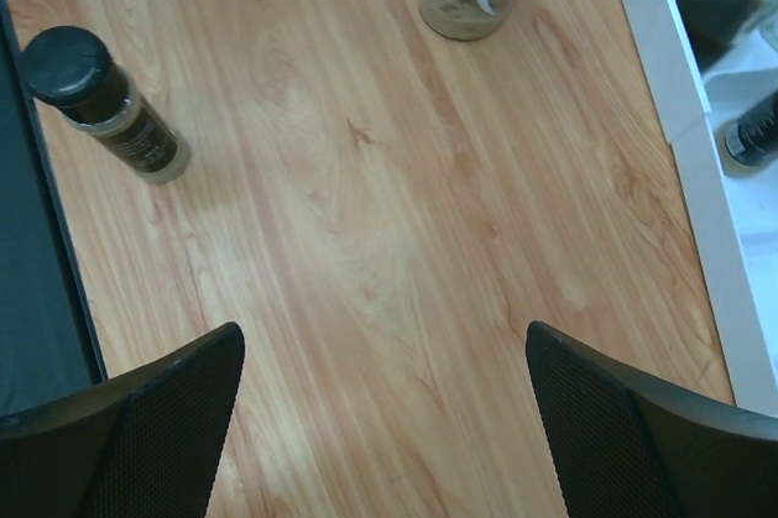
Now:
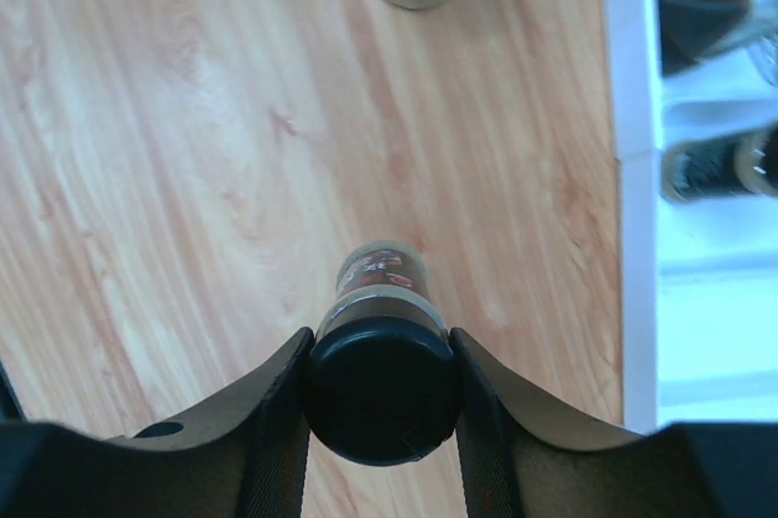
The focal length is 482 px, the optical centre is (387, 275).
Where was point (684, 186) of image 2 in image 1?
[741, 150]
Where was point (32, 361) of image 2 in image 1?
[129, 354]
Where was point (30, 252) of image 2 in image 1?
[139, 253]
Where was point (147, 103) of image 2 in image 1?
[247, 125]
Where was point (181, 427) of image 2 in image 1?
on the gripper
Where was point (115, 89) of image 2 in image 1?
[221, 117]
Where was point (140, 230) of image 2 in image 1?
[235, 229]
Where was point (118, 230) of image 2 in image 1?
[215, 230]
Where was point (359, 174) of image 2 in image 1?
[429, 172]
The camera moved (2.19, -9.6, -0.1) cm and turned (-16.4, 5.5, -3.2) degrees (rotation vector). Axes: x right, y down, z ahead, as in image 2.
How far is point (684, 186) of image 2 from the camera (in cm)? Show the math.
Match in image 1: (741, 150)
Lens distortion: small
Without the rotation = (741, 150) rotated by (16.4, -5.5, 3.2) degrees = (720, 22)
Shift in y = 22 − 186 = -164 px
Pixels from centre = 22 − 275 = -253 px
Depth = (focal length × move down − pixels from centre × move ahead) / shift = (482 × (-9.6) − (-253) × (-0.1)) / (-164) = (-4627.2 − 25.3) / (-164) = -4652.5 / (-164) = 28.4 cm
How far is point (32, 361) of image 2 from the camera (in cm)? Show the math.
Match in image 1: (129, 354)
Lens distortion: small
Without the rotation = (129, 354) rotated by (16.4, -5.5, 3.2) degrees = (66, 199)
Shift in y = 199 − 361 = -162 px
Pixels from centre = 199 − 275 = -76 px
Depth = (focal length × move down − pixels from centre × move ahead) / shift = (482 × (-9.6) − (-76) × (-0.1)) / (-162) = (-4627.2 − 7.6) / (-162) = -4634.8 / (-162) = 28.6 cm
